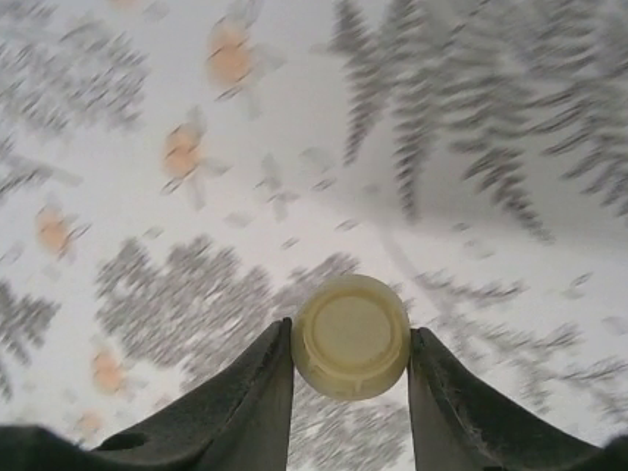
Input: Need depth of the surface at 484,429 from the camera. (Unit: inches)
Output: 3.1
Input: Would the surface at 319,260 be farther from the viewpoint than the surface at 624,140?
Output: Yes
Input: Estimate how far the surface at 624,140 lies from the surface at 505,47 in the physical scene. (Unit: inches)
Output: 1.8
Input: Check: the surface at 181,134 nearer than 20 in to camera?
Output: Yes
Input: If you stretched a string from the surface at 371,301 straight to the surface at 484,429, how long would it be, in inches?
Output: 2.6
Input: the camera and the surface at 505,47 less than 4.2 in apart?
Output: No
